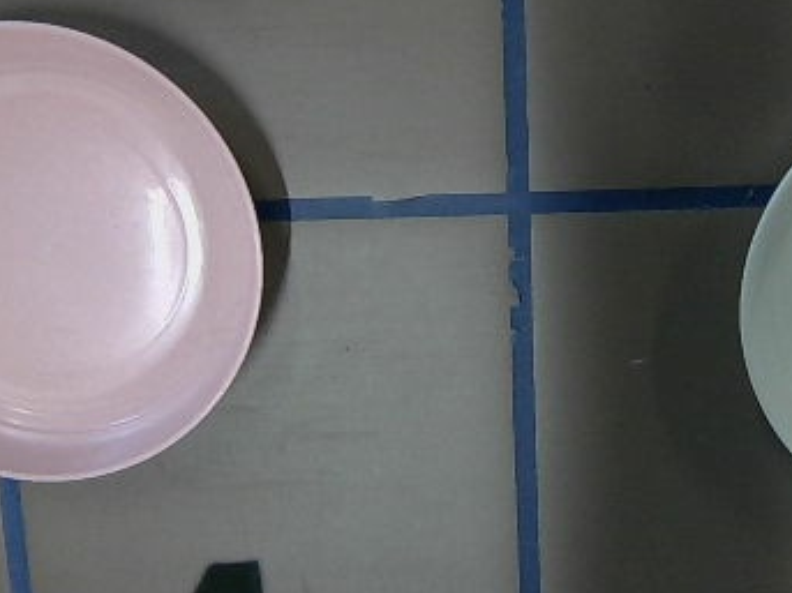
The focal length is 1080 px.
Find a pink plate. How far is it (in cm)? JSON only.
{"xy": [28, 227], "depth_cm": 48.5}
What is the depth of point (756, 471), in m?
0.50
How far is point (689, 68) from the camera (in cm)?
46.9
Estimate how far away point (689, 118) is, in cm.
47.4
